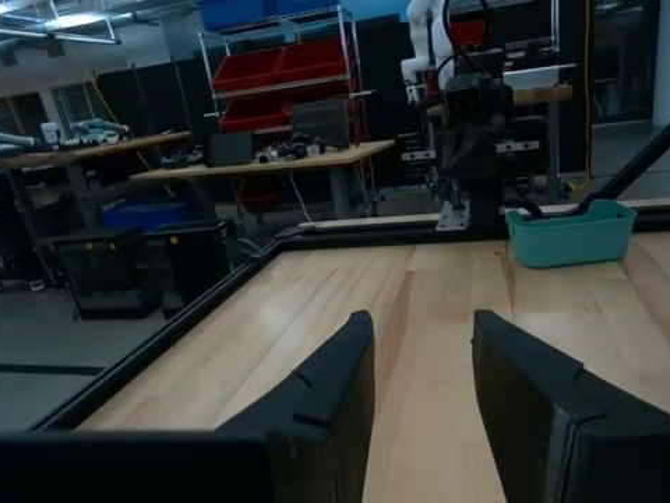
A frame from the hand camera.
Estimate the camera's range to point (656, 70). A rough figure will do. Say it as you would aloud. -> Three hundred eighty-seven centimetres.
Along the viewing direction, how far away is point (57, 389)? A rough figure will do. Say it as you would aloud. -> Two hundred twenty-two centimetres.
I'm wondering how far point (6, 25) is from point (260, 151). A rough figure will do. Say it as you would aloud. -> Three hundred forty-four centimetres.
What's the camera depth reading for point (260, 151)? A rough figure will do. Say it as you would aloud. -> Three hundred fourteen centimetres.
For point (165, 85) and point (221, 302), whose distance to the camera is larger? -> Point (165, 85).
